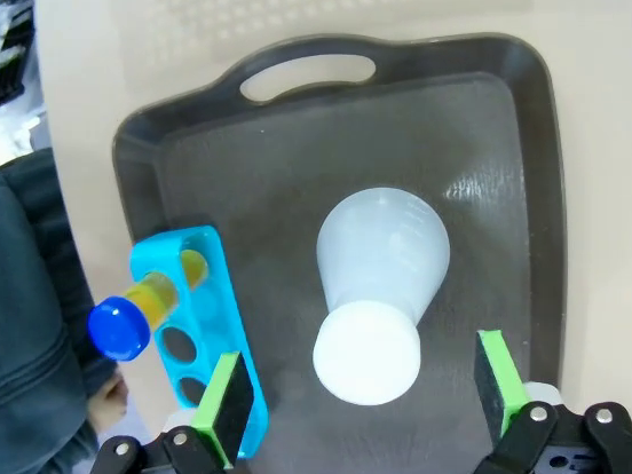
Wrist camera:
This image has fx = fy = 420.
**Question:** Quick one: depth of the dark tray at <503, 105> (m)? Digits only.
**Answer:** 0.231

**Question:** what is distance of the blue rack at <222, 289> to the camera
Use m. Digits only.
**Answer:** 0.286

**Question:** From where the camera stands, is the conical flask at <384, 267> or the surface at <506, 126> closer?
**Answer:** conical flask at <384, 267>

